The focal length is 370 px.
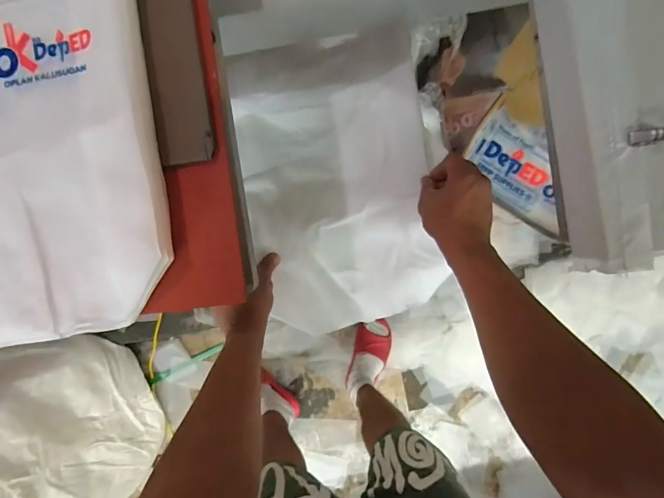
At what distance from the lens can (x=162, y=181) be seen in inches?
12.15

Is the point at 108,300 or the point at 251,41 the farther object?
the point at 251,41

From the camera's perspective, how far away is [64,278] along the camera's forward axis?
0.31m

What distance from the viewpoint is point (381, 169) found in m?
0.54

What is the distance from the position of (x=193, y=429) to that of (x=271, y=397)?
0.84 metres

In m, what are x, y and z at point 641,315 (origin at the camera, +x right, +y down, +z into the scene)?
(0.949, 0.203, 1.147)

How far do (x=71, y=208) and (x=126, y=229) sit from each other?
5.1 cm

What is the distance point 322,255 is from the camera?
55.3cm

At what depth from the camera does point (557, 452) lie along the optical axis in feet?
0.93

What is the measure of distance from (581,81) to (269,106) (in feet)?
1.36

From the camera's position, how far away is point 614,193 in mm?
252

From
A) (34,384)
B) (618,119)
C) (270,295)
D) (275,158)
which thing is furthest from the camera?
(34,384)

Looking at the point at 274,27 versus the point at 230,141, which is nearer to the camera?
the point at 230,141

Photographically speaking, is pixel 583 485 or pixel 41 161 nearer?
pixel 583 485

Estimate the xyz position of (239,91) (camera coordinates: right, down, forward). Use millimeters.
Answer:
(-134, -228, 544)

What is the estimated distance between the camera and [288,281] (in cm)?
54.5

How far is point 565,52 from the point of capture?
0.865 feet

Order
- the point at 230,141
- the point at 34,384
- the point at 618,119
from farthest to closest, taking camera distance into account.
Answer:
1. the point at 34,384
2. the point at 230,141
3. the point at 618,119

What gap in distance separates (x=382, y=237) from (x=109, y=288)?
13.96 inches

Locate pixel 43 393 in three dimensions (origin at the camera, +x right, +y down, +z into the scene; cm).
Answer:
(-77.2, 38.7, 100.3)

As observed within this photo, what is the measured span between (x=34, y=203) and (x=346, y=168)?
37.0 centimetres

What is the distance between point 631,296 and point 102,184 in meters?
1.39

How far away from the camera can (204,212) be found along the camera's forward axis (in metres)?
0.32
